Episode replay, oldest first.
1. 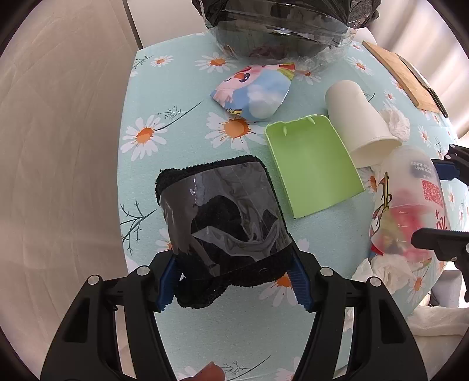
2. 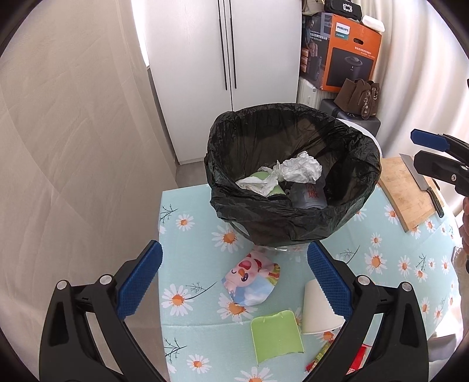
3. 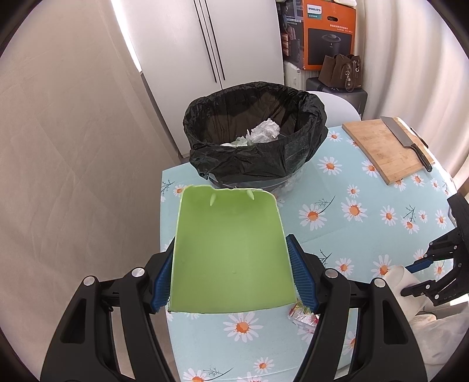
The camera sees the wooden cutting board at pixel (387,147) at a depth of 15.9 inches.
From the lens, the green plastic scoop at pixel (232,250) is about 4.1 inches away.
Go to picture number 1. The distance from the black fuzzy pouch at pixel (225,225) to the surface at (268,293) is 3.9 inches.
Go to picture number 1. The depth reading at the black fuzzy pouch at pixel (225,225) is 3.2 inches.
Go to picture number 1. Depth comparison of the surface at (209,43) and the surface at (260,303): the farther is the surface at (209,43).
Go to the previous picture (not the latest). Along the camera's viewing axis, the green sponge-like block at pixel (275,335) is 8.0 inches out.
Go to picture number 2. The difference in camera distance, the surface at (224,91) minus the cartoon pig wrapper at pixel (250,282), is 33.1 inches.
